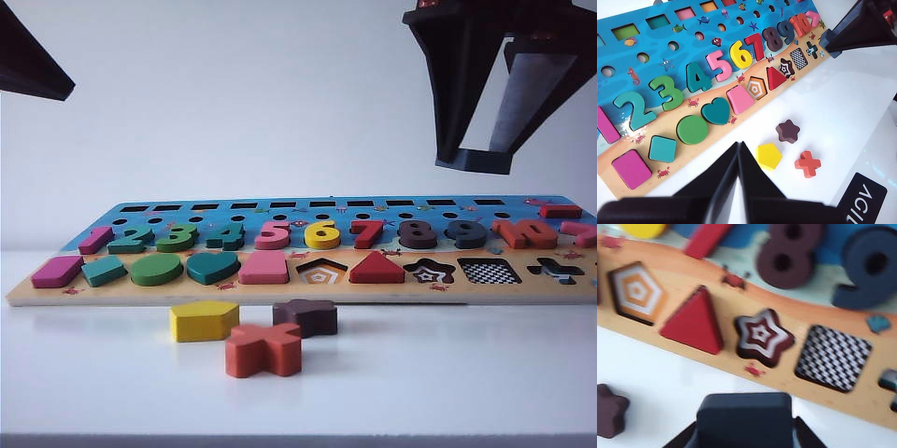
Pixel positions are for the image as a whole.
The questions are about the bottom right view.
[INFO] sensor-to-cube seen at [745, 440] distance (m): 0.110
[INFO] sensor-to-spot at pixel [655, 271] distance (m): 0.214
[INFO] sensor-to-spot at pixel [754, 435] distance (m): 0.110
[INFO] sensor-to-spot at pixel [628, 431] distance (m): 0.251
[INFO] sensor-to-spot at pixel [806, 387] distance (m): 0.218
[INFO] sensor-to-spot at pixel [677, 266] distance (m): 0.210
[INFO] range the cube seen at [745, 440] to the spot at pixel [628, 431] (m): 0.163
